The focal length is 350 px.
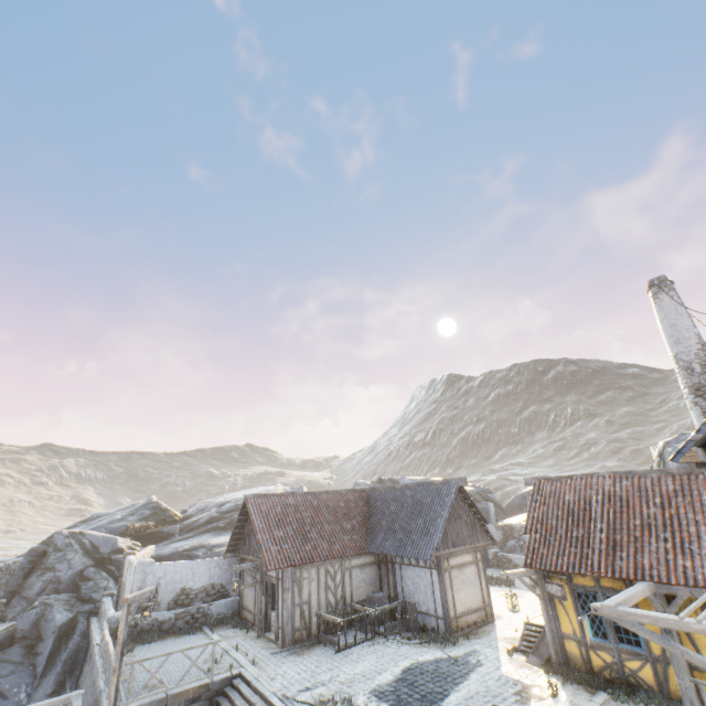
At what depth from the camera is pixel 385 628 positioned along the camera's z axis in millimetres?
14984

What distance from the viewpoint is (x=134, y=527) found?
30.2m

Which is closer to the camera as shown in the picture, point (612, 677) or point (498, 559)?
point (612, 677)

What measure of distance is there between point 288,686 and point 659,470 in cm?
1415

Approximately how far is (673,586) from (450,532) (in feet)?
27.1

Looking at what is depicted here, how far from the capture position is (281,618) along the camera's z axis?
14953 mm

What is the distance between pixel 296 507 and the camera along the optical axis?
1873 cm

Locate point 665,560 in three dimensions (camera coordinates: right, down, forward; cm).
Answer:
(870, 578, 982)

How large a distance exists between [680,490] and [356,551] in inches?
519

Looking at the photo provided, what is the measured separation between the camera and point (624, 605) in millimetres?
8375

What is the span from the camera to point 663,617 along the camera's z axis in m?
7.43

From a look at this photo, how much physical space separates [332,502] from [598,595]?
12845 mm

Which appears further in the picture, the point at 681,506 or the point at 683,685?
the point at 681,506

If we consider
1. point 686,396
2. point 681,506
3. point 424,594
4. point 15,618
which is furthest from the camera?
point 15,618

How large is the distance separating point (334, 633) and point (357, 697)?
4986 mm

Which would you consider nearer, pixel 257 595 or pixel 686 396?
pixel 686 396

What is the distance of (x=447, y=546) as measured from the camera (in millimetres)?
15875

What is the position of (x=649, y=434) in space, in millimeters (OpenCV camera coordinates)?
(56217, 15389, 67000)

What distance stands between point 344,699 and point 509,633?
7950 millimetres

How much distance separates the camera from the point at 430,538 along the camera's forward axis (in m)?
15.4

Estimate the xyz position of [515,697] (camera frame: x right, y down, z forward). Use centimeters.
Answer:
(465, 985, 1009)

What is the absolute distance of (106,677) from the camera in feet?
40.2

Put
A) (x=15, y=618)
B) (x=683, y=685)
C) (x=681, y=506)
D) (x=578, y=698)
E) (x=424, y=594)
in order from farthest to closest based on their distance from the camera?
(x=15, y=618), (x=424, y=594), (x=681, y=506), (x=578, y=698), (x=683, y=685)
